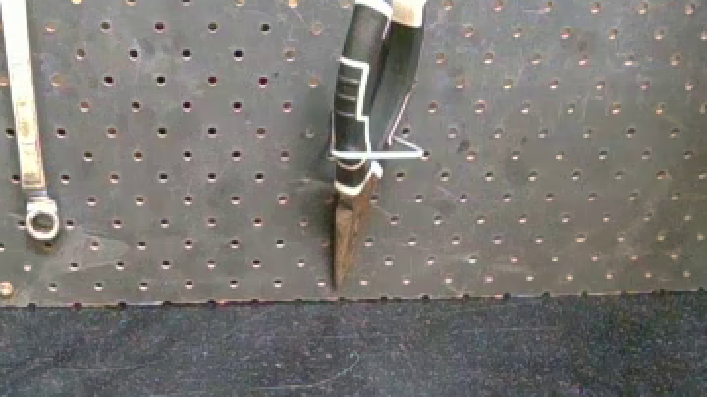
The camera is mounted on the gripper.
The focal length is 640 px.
I wonder if the point at (325,116) is further away from the camera than the wrench located at (18,57). Answer yes or no.
Yes
I wonder if the point at (572,287) is further away from the camera than the point at (503,390). Answer yes or no.
Yes
I wonder if the point at (649,185) is further away from the camera than the point at (12,276). Answer yes or no.
Yes
How far is the wrench located at (18,57) from the point at (325,116)? I need it in millimetres.
Approximately 157 mm
What is the true 3D distance from the point at (537,276) to the point at (12,276)? I need it in millimetres.
Approximately 313 mm
Distance, the point at (572,287) to the point at (649,185)? I need it in millimetres.
Approximately 74 mm
Estimate the real-world distance between the point at (503,390) and the point at (552,195). I need it in millimetres.
Approximately 120 mm
Please report the distance between the lens and the point at (537,276). I need it in millimetres.
Approximately 415 mm
